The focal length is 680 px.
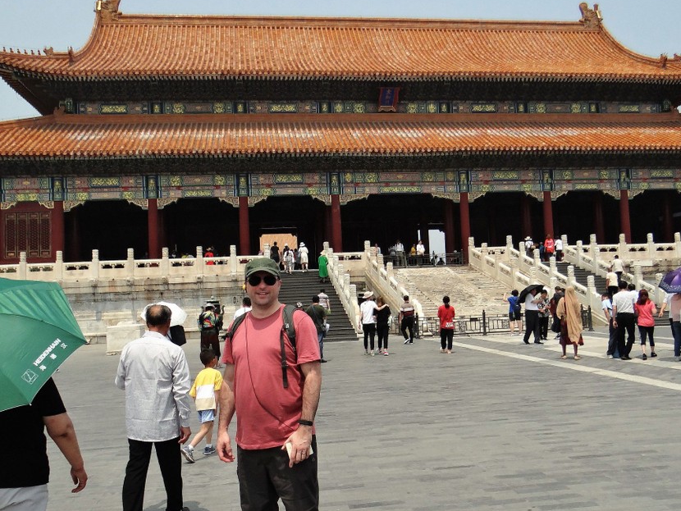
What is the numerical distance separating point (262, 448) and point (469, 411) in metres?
4.95

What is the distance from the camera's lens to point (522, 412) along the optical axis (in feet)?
25.1

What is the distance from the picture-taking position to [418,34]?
111 feet

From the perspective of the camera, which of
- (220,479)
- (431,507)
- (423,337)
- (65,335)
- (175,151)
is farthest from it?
(175,151)

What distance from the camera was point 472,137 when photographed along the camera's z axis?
2868cm

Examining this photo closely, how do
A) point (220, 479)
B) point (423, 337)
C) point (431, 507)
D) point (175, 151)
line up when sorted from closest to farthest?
point (431, 507)
point (220, 479)
point (423, 337)
point (175, 151)

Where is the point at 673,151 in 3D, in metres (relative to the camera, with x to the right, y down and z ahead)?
(13.79, -4.32, 28.09)

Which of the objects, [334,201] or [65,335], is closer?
[65,335]

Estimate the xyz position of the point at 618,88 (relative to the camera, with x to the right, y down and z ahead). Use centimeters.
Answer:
(1253, -751, 3068)

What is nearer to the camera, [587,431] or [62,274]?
[587,431]

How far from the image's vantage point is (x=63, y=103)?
28172 millimetres

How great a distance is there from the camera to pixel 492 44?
33.6m

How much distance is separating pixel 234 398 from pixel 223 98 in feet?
87.7

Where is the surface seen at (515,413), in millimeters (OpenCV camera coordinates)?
(1970, 1781, 7593)

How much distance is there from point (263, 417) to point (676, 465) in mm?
3578

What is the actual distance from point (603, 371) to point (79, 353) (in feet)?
48.5

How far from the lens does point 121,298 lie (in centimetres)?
2271

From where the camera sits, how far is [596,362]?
11.6m

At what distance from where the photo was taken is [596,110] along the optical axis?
102ft

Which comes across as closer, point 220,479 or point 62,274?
point 220,479

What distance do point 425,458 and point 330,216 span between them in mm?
22939

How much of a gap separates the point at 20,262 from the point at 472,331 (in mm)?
14478

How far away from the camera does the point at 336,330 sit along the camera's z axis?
19.8 m
